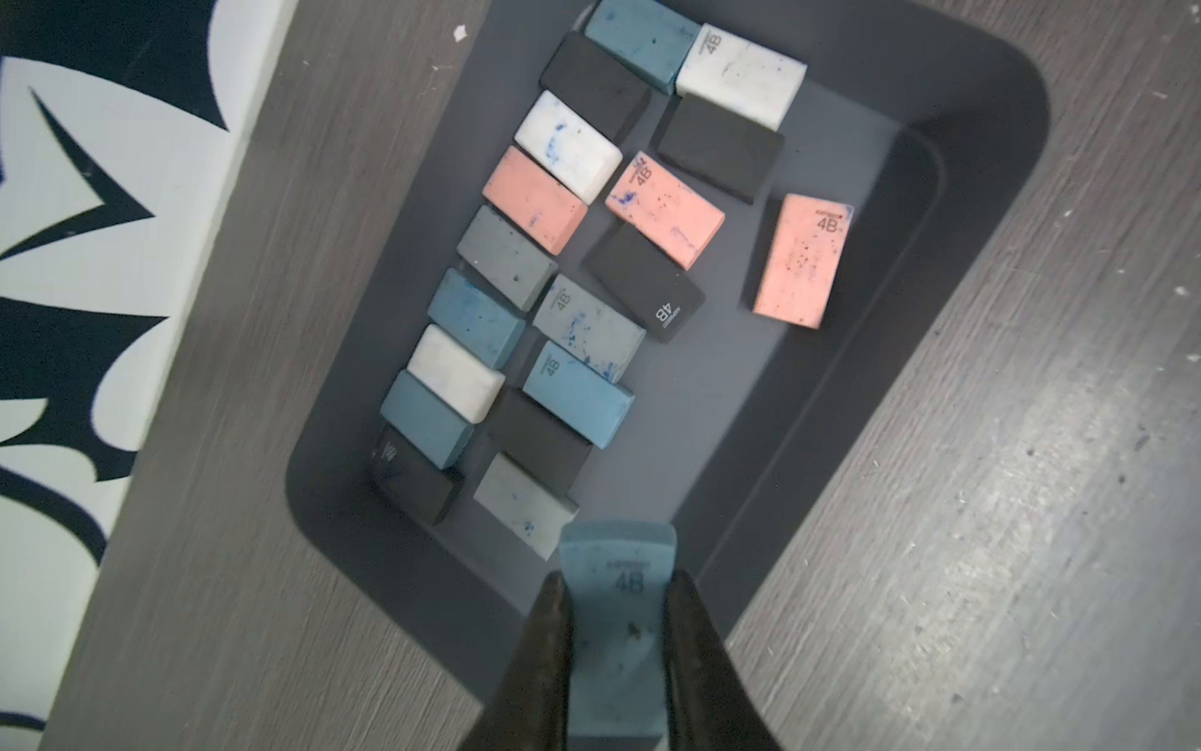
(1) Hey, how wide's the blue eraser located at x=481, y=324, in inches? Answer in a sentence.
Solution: Width-wise, the blue eraser located at x=481, y=324 comes in at 1.0 inches.
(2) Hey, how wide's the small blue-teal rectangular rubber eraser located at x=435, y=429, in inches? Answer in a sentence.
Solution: Width-wise, the small blue-teal rectangular rubber eraser located at x=435, y=429 comes in at 1.0 inches.
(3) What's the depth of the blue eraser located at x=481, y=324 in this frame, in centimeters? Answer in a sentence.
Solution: The blue eraser located at x=481, y=324 sits 19.1 centimeters from the camera.
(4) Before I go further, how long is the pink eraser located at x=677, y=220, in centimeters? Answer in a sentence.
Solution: The real-world length of the pink eraser located at x=677, y=220 comes to approximately 4.5 centimeters.
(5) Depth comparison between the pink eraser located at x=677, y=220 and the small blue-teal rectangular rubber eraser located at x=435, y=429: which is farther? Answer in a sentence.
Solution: Looking at the pink eraser located at x=677, y=220 and the small blue-teal rectangular rubber eraser located at x=435, y=429, the one further back is the small blue-teal rectangular rubber eraser.
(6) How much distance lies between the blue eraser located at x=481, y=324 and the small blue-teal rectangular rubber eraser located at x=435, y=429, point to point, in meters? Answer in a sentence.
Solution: distance from the blue eraser located at x=481, y=324 to the small blue-teal rectangular rubber eraser located at x=435, y=429 is roughly 0.052 meters
